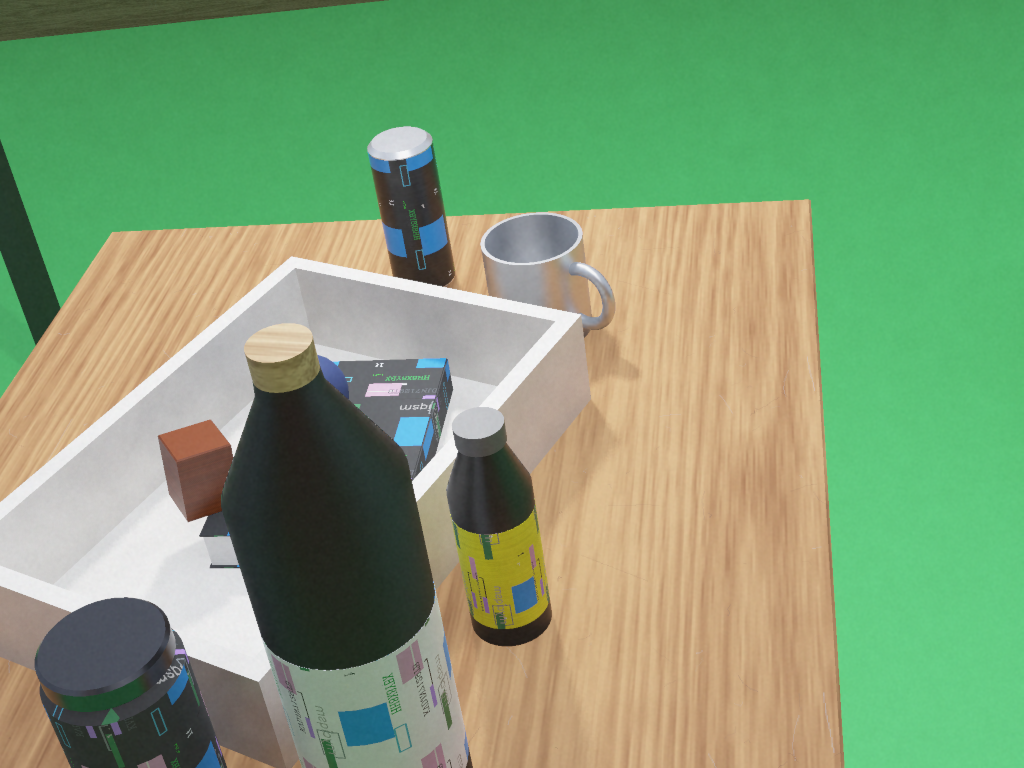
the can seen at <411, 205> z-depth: 1.21 metres
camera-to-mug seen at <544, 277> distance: 1.13 metres
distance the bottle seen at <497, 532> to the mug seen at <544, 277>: 0.31 metres
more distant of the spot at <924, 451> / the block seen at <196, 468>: The spot at <924, 451>
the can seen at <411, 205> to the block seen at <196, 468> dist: 0.33 metres
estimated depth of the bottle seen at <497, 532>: 0.86 metres
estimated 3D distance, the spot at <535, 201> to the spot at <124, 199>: 1.00 metres
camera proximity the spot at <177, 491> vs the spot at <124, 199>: The spot at <177, 491>
